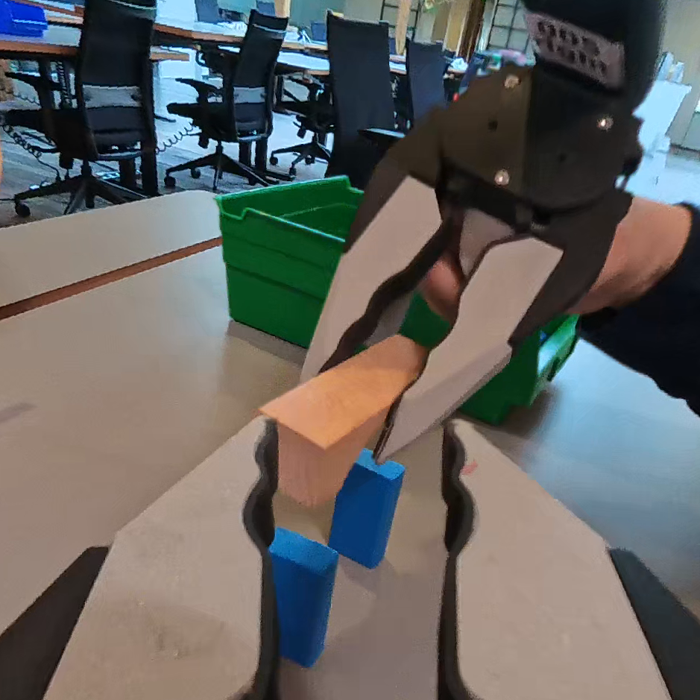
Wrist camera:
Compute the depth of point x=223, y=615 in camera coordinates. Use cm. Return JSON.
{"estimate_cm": 7.6}

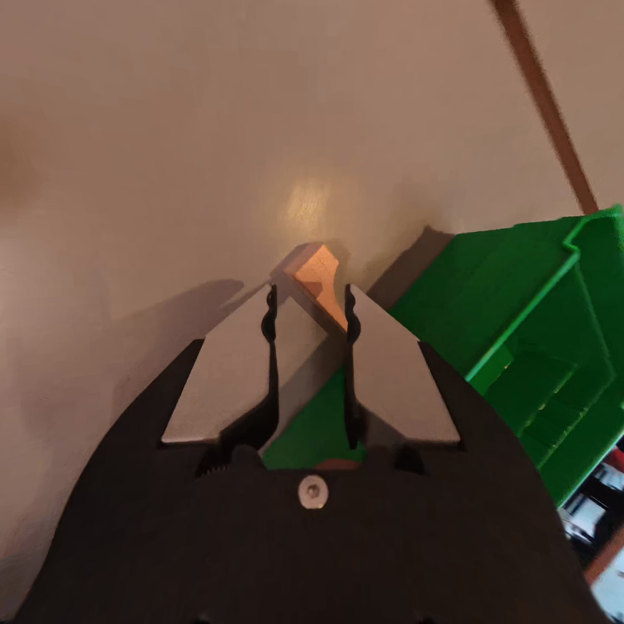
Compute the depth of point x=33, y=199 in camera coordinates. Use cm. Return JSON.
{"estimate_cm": 13.8}

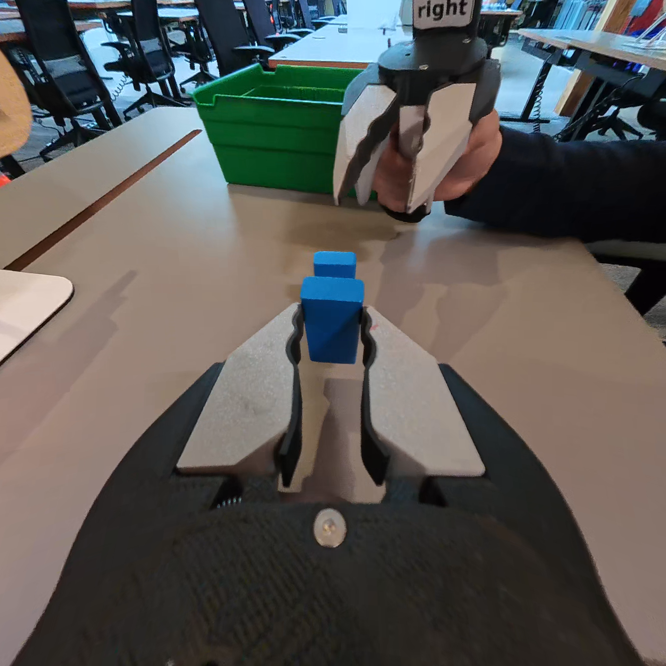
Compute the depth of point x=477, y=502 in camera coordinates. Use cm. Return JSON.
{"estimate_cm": 5.7}

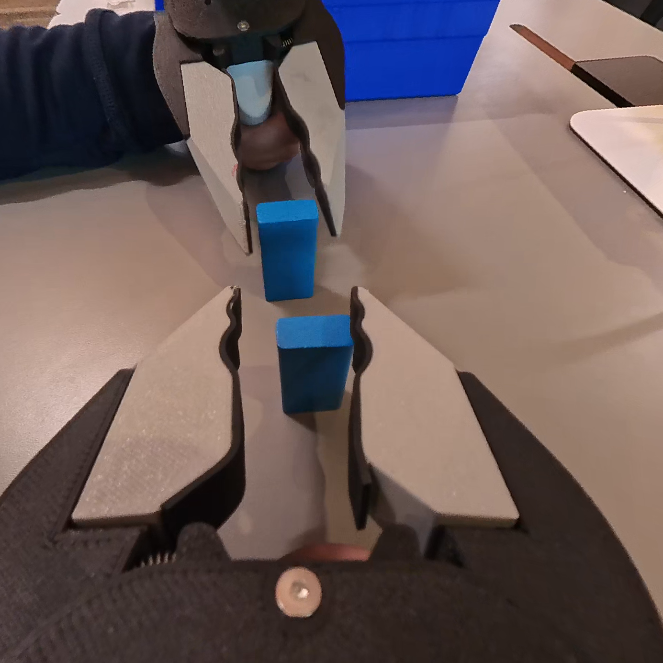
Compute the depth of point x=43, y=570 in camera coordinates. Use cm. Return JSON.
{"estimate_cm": 5.2}

